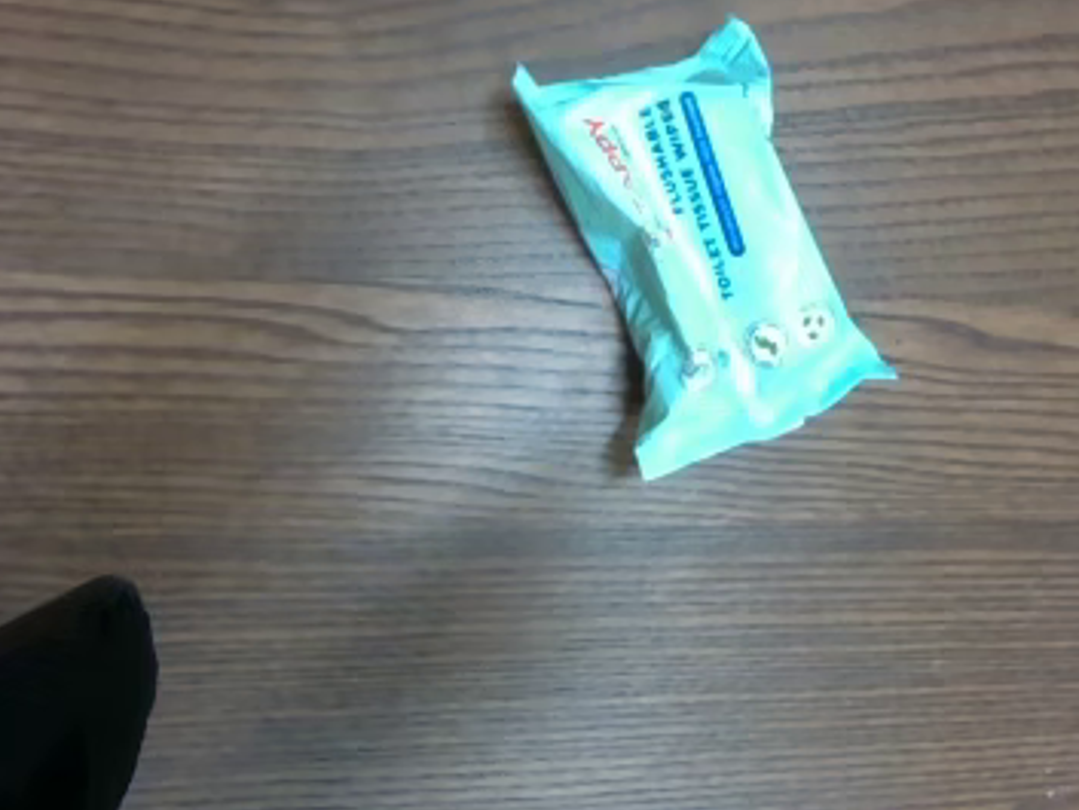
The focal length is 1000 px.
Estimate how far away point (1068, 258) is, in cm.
35.2
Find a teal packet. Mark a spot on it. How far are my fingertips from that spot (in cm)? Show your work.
Where the fingertips would meet: at (644, 636), depth: about 9.5 cm
Teal packet: at (756, 353), depth: about 28.6 cm
Forward = object depth - fingertip depth = 28.6 - 9.5 = 19.1 cm
Right of the fingertips: about 3.0 cm
Down from the fingertips: about -1.4 cm
Distance = sqrt(forward^2 + right^2 + down^2) = sqrt(19.1^2 + 3.0^2 + (-1.4)^2) = 19.4 cm
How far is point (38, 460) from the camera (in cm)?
26.7
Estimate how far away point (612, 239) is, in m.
0.293
